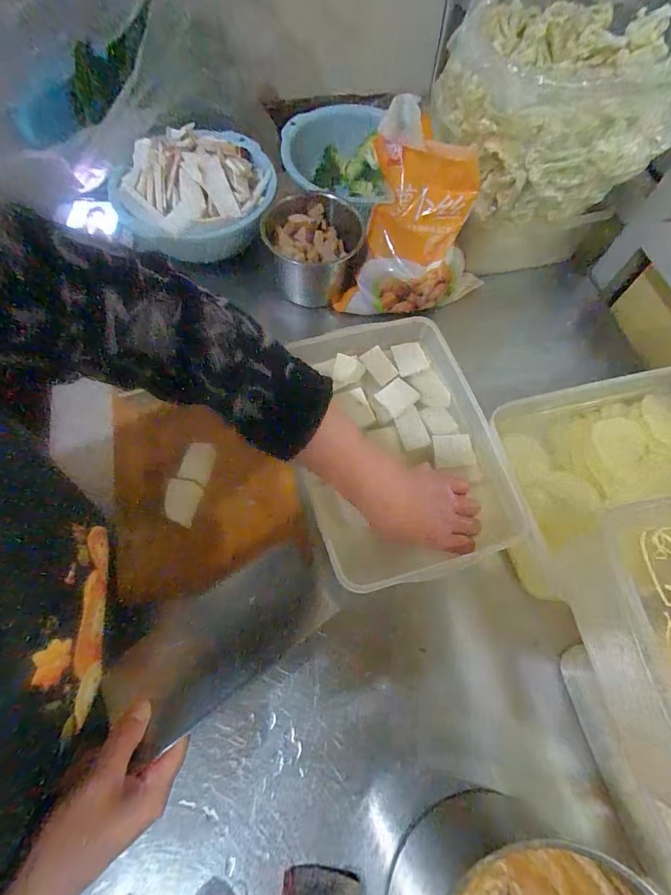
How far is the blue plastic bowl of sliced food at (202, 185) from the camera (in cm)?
55.7
